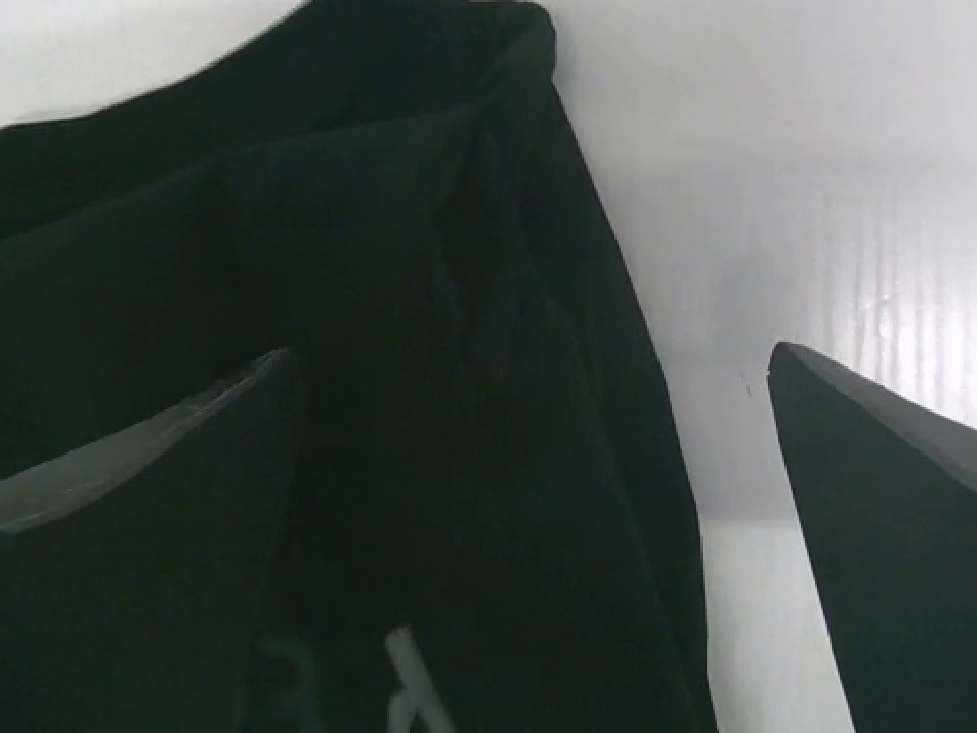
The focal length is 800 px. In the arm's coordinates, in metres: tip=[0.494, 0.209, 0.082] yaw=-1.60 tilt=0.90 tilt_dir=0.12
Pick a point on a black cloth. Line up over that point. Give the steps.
Black cloth: pixel (361, 195)
Spot straight below the gripper: (558, 354)
Offset right in the image ≈ -0.044 m
Offset up in the image ≈ 0.036 m
Image right, in the arm's axes = (cos(yaw), sin(yaw)) = (cos(-1.60), sin(-1.60)) = (-0.029, -1.000)
Image up, in the arm's axes = (-sin(yaw), cos(yaw)) = (1.000, -0.029)
Move = offset right * image right + offset up * image up = -0.044 * (-0.029, -1.000) + 0.036 * (1.000, -0.029) = (0.037, 0.043) m
Target = tip + move = (0.494, 0.209) + (0.037, 0.043) = (0.531, 0.252) m
Distance to move = sqrt(0.037^2 + 0.043^2) = 0.057 m
Lined up to begin with (within 0.02 m)? 0.057 >= 0.02, so no
